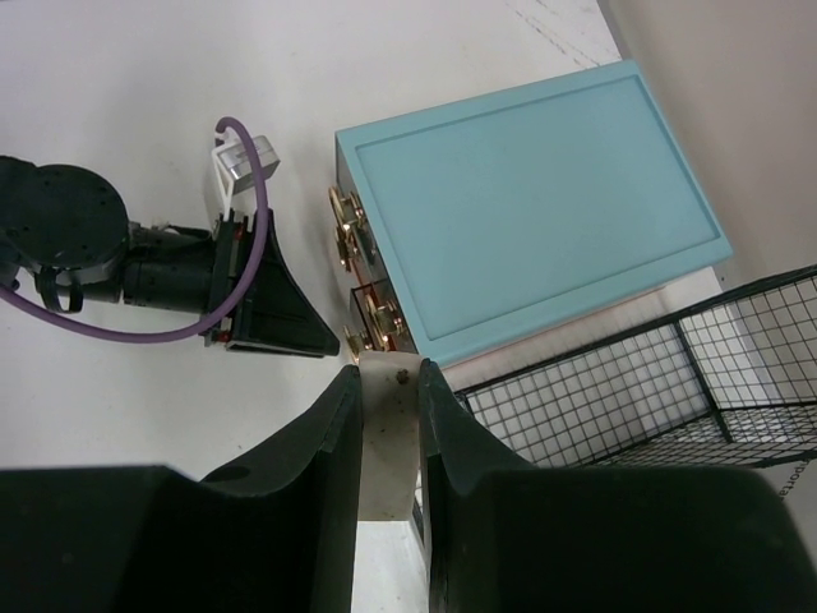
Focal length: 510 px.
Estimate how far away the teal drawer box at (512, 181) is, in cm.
34.1
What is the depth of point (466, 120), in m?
0.336
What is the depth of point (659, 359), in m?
0.472
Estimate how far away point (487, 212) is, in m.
0.323
